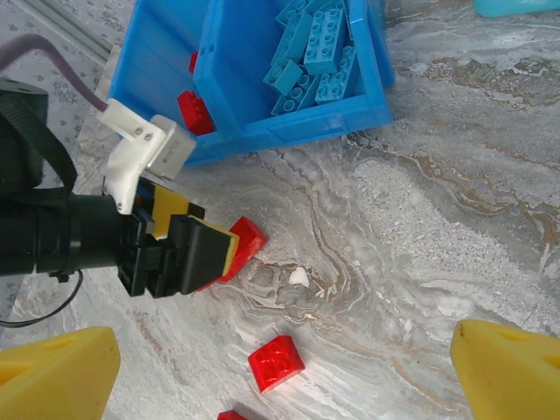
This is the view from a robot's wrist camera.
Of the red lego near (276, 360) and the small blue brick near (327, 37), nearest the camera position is the red lego.
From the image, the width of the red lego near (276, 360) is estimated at 4.4 cm.
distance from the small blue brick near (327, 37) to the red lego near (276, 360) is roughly 31.1 cm
